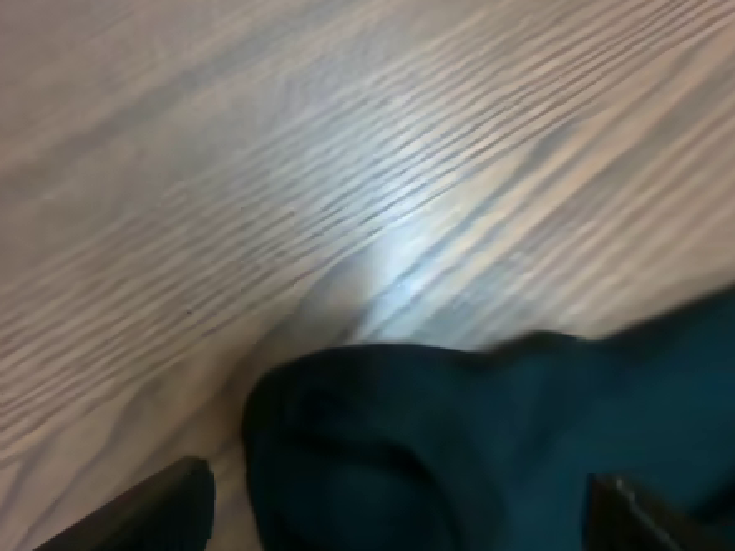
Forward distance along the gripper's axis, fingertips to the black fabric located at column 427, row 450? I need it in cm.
7.3 centimeters
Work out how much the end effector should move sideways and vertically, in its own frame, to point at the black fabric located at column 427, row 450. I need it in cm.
0.9 centimeters right, then 5.8 centimeters down
